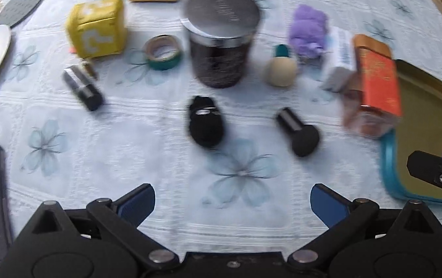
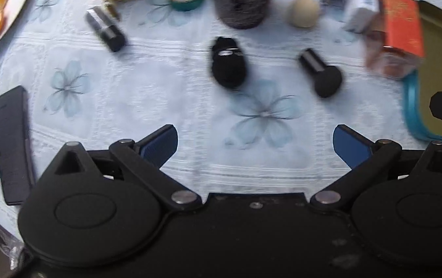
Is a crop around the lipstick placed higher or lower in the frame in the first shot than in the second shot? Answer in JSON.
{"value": "lower"}
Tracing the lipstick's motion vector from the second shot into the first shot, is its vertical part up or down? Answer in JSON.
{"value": "down"}
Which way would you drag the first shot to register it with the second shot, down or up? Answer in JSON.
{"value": "up"}
